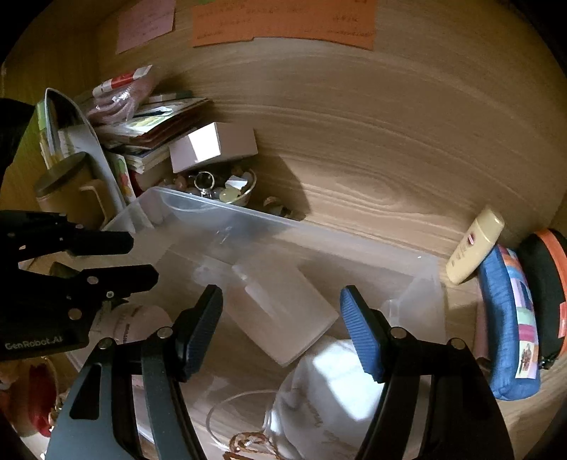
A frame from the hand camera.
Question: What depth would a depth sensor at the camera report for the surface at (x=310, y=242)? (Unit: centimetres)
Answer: 15.8

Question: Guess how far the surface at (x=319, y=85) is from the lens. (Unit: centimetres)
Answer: 17.5

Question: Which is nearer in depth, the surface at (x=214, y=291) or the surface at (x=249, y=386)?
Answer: surface at (x=214, y=291)

